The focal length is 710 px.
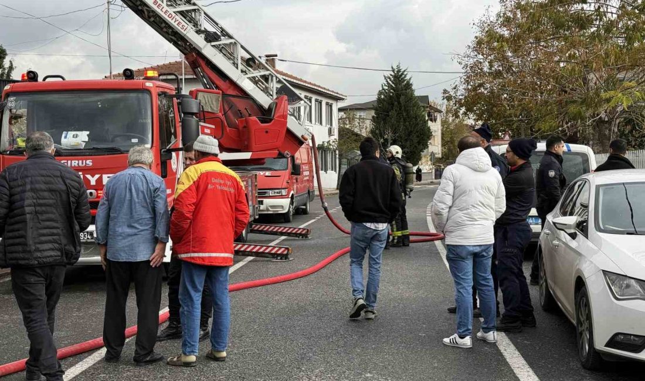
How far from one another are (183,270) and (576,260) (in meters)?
3.13

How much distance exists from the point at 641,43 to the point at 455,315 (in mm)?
10626

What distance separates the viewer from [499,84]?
24266 millimetres

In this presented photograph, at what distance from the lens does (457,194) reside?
6.11 m

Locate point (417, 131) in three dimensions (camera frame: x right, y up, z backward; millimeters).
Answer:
(8897, 5591, -66312)

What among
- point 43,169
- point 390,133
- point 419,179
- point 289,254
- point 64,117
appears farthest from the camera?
point 390,133

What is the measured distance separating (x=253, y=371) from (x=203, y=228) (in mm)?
1145

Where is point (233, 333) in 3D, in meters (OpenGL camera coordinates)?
(-0.83, -1.33, -6.55)

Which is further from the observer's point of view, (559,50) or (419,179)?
(419,179)

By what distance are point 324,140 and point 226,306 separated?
45176mm

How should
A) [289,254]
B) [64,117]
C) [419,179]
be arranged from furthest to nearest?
[419,179] → [289,254] → [64,117]

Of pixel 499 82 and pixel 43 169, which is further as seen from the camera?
pixel 499 82

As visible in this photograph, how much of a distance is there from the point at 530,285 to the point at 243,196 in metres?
4.88

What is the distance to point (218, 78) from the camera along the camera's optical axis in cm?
1344

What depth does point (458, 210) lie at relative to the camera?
610cm

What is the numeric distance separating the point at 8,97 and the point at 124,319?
16.0 ft

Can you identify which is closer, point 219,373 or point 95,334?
point 219,373

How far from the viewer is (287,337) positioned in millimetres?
6363

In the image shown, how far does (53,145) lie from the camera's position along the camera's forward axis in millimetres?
5488

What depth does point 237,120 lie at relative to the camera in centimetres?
1303

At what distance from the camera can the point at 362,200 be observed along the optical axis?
713cm

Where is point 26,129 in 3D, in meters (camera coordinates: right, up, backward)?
(-3.78, 0.78, -9.02)

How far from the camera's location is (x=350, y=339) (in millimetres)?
6336
